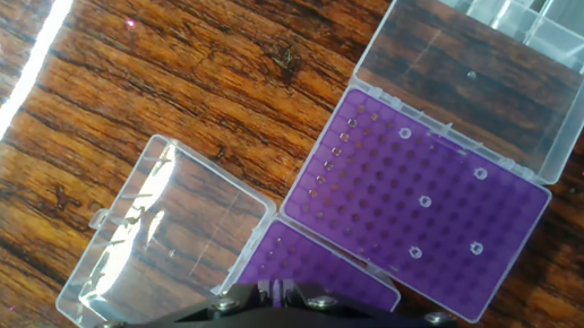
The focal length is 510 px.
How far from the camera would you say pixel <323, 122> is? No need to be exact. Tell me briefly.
Roughly 323 mm.
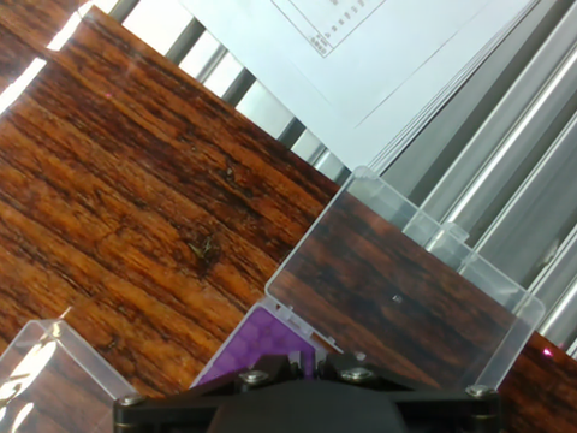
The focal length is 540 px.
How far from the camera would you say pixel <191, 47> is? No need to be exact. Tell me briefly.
Roughly 315 mm.
